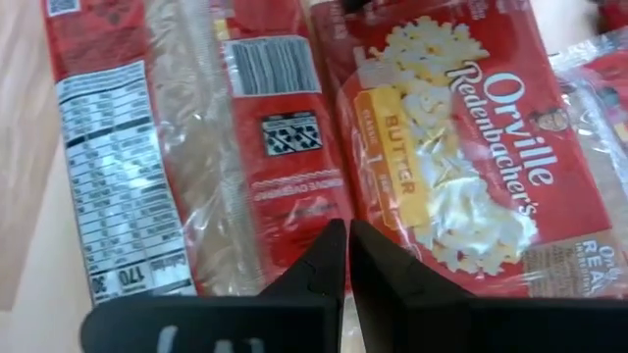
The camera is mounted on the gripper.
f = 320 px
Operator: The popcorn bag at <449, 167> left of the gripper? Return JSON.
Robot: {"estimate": false}
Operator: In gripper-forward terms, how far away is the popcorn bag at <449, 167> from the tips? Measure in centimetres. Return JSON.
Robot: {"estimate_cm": 3.6}
